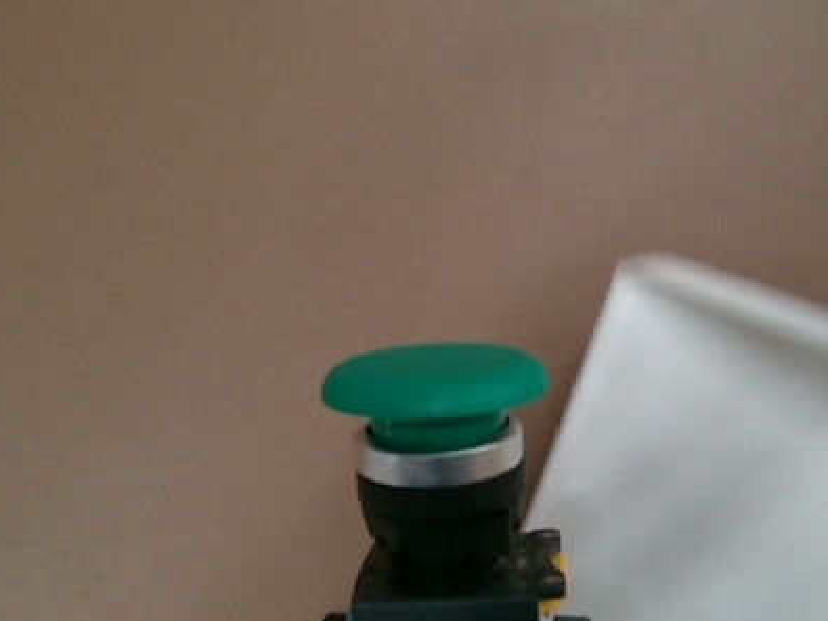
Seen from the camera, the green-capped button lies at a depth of 13.8 centimetres.
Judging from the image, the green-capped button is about 3.8 centimetres long.
